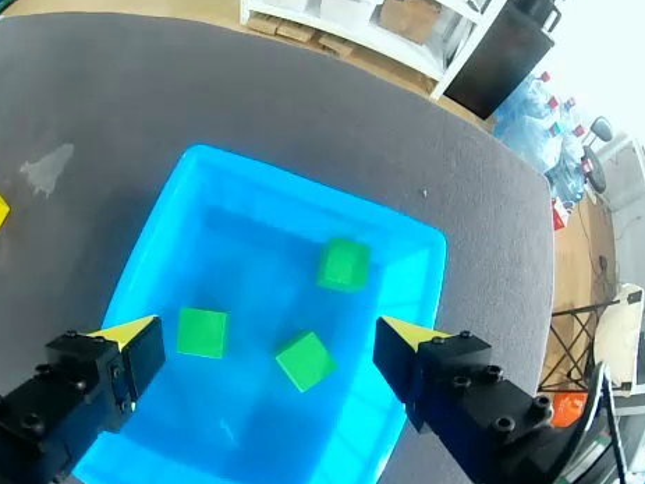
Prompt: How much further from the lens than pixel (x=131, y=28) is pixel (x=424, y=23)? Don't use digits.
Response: Eighty-two centimetres.

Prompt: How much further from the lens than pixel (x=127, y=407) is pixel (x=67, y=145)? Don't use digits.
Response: Thirteen centimetres.

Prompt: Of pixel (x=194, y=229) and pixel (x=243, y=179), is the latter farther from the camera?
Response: No.

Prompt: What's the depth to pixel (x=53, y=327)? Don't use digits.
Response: Sixteen centimetres.

